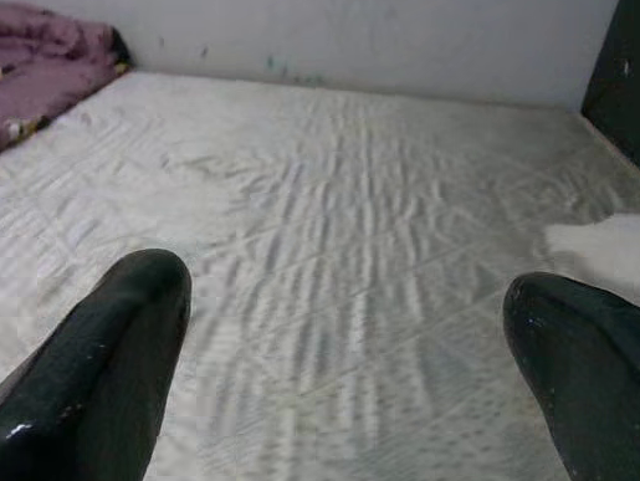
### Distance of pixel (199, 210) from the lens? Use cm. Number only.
83.4

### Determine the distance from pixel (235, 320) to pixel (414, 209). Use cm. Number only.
40.9

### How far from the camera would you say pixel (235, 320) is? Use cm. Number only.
62.3

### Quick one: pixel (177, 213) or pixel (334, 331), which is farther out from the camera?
pixel (177, 213)

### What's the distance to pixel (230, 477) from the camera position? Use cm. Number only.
44.9

